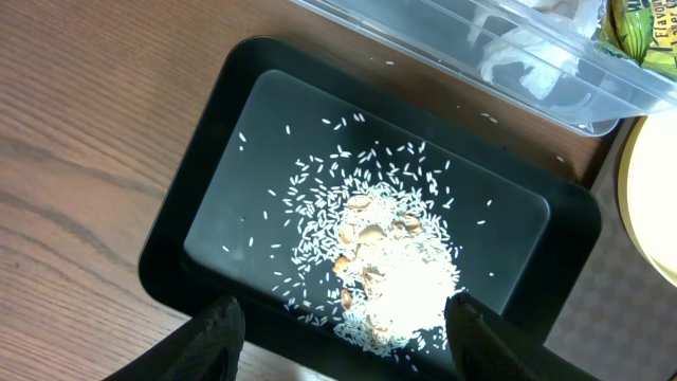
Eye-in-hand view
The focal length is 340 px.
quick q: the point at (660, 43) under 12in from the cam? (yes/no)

yes

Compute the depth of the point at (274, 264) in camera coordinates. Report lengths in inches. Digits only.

10.3

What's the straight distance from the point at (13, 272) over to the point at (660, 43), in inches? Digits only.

16.8

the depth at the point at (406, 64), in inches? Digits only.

10.1

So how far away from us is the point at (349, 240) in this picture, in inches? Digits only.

10.2

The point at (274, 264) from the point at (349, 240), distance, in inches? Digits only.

2.4

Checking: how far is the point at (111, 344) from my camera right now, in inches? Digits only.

10.5

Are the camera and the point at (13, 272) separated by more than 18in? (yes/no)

no

